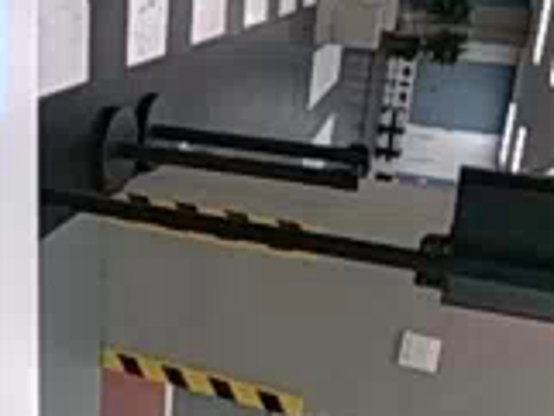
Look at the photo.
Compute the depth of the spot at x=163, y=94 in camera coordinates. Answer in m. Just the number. 3.15
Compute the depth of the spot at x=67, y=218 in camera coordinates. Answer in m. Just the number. 2.41
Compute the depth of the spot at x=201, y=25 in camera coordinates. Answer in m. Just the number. 3.49
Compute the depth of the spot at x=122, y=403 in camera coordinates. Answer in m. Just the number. 3.26
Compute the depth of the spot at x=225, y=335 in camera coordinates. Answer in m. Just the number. 2.75
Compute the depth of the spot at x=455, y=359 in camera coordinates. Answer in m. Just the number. 2.59
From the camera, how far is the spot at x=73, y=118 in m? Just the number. 2.36
